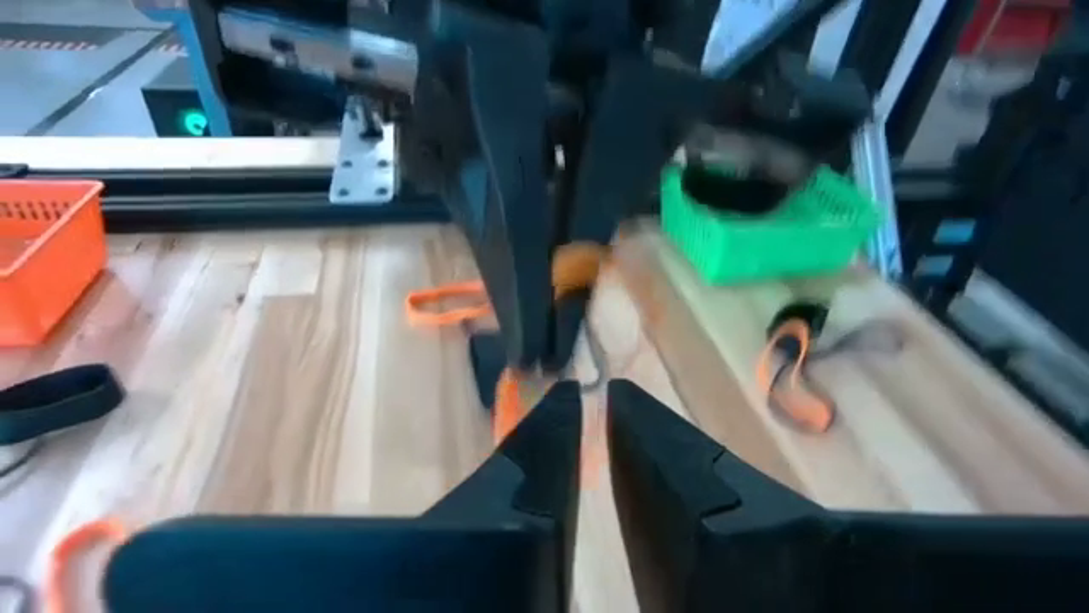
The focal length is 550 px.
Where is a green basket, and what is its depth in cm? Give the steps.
Pixel: (800, 240)
Opposite edges: (664, 225), (877, 225)
Span in the image = 877 - 664 = 213 px
Actual span ~ 16.0 cm
Distance from the camera = focal length * actual span / span in the image = 550 * 16.0 / 213 = 41.3 cm
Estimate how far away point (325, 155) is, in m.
0.522
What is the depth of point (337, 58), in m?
0.143
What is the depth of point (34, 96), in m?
2.776
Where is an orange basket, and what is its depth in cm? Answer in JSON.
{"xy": [46, 281], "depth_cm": 31.6}
